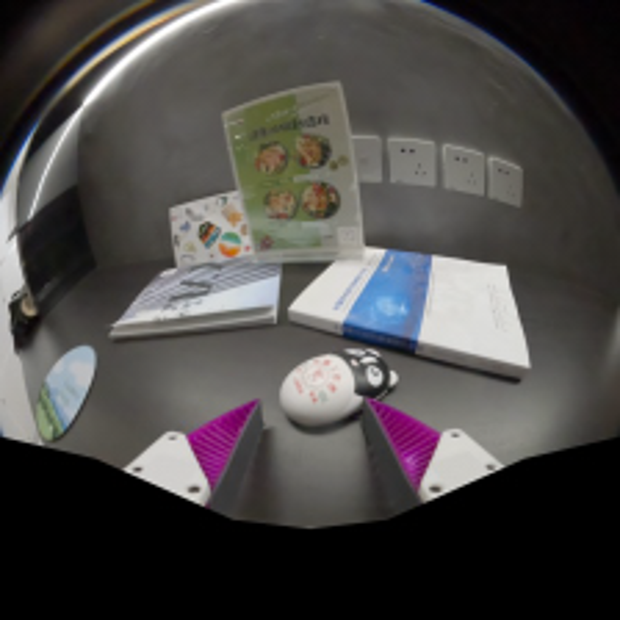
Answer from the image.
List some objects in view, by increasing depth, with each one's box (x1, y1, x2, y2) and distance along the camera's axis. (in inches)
white panda figurine: [280, 349, 399, 426], 6.6 in
white paperback book: [288, 246, 529, 379], 9.9 in
white wall socket: [443, 144, 487, 197], 12.6 in
white wall socket: [388, 138, 437, 185], 13.6 in
white wall socket: [352, 136, 382, 183], 13.9 in
green menu sign: [224, 83, 363, 260], 14.1 in
white paperback book: [111, 260, 282, 340], 14.5 in
white patterned card: [169, 191, 255, 266], 19.0 in

